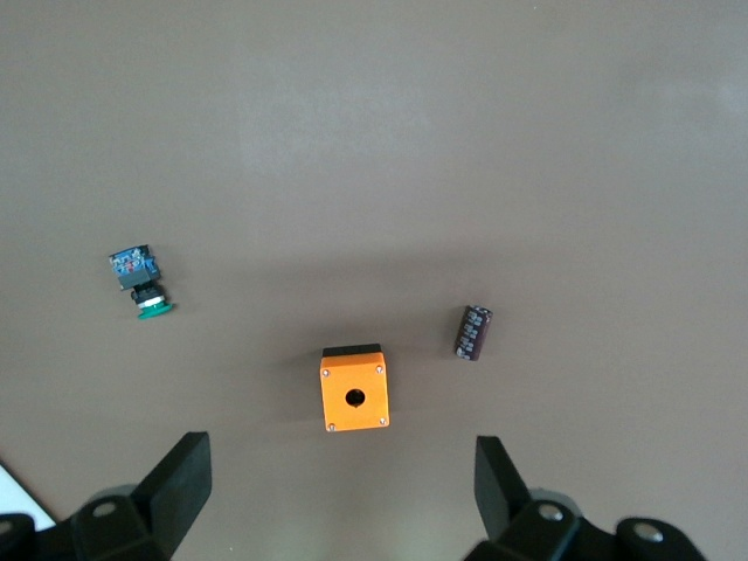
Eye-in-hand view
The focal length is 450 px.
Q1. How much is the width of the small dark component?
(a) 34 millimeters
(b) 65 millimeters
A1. a

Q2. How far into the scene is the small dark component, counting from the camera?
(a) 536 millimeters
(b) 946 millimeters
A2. a

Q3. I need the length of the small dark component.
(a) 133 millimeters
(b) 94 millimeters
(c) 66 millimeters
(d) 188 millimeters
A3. c

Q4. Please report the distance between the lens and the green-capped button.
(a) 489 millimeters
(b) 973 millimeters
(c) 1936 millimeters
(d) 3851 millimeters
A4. a

